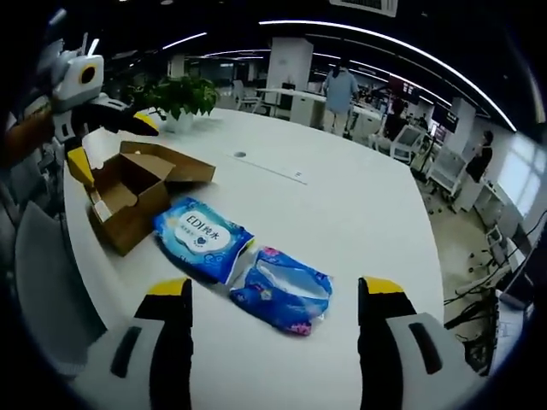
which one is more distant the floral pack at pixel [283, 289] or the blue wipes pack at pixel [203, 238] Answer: The blue wipes pack.
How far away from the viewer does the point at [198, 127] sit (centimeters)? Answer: Approximately 81.5 centimeters.
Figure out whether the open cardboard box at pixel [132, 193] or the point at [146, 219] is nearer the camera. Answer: The point at [146, 219].
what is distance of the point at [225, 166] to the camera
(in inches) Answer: Approximately 21.0 inches.
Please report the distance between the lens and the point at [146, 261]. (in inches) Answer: Approximately 10.1 inches.
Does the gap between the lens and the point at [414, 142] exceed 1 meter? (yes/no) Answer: Yes.
